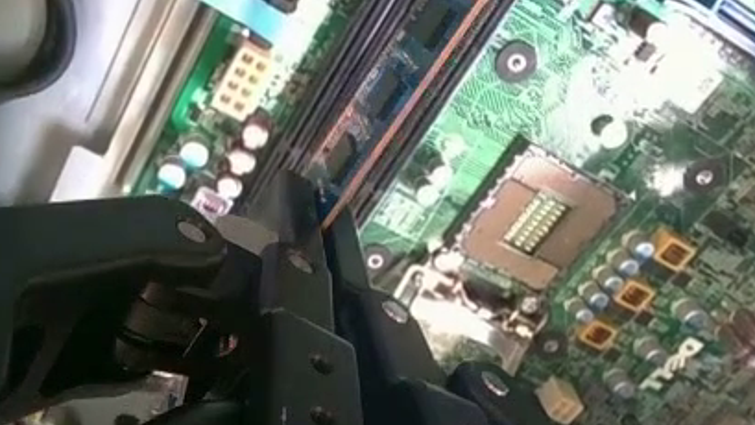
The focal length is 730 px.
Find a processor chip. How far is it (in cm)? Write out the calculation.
Location: (539, 217)
Endpoints: (505, 275), (570, 167)
Size in pixels = √((570 - 505)² + (275 - 167)²) = 126 px
Physical size ≈ 4.0 cm
Depth = focal length · physical size / size in pixels = 730 · 4.0 / 126 = 23.2 cm
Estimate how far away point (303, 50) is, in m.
0.200
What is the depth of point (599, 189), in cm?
22.7
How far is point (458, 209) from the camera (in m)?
0.232
